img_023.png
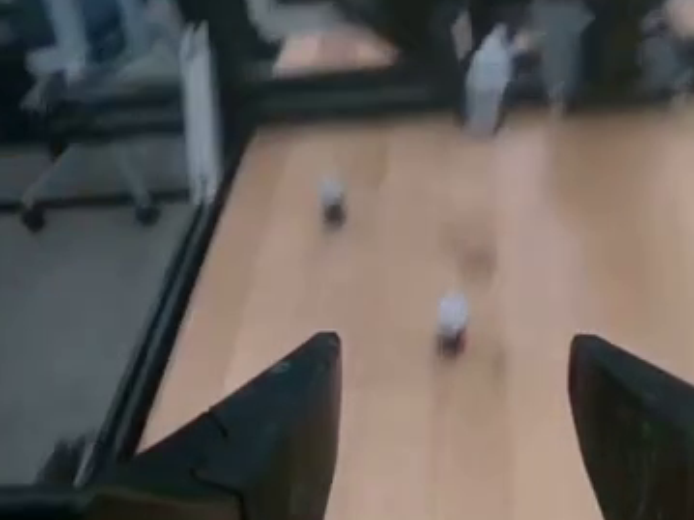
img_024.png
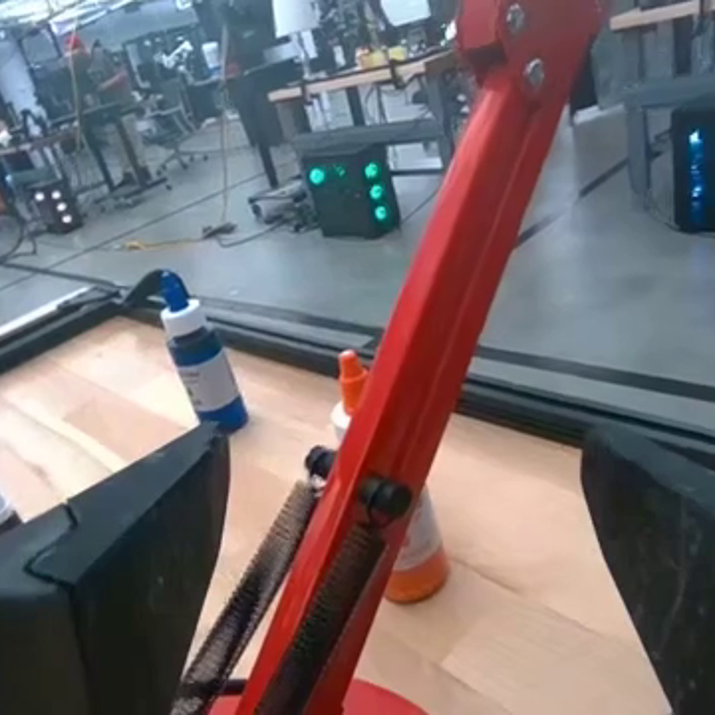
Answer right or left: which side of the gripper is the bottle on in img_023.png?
right
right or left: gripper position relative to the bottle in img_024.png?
right
